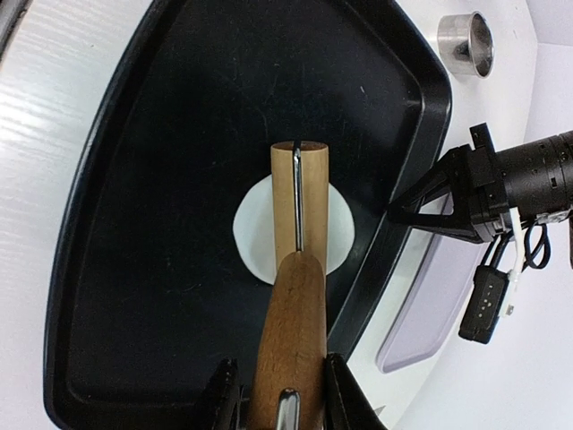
<question>Is the wooden roller located at (x=291, y=340) out past 2 in from the camera? (yes/no)</question>
<answer>yes</answer>
<question>How long would a straight line from the wooden roller located at (x=291, y=340) to the spot at (x=38, y=225) be?</question>
<answer>about 5.0 in</answer>
<question>distance from camera to the spot at (x=194, y=259)?</question>
<answer>about 6.7 in</answer>
<question>For this image, determine the depth of the spot at (x=251, y=29).</question>
<answer>about 5.8 in</answer>
<question>For this image, determine the depth of the spot at (x=38, y=225).</question>
<answer>about 4.6 in</answer>
<question>Between the spot at (x=315, y=75) and the spot at (x=251, y=29), what's the distance?</question>
<answer>about 2.0 in</answer>
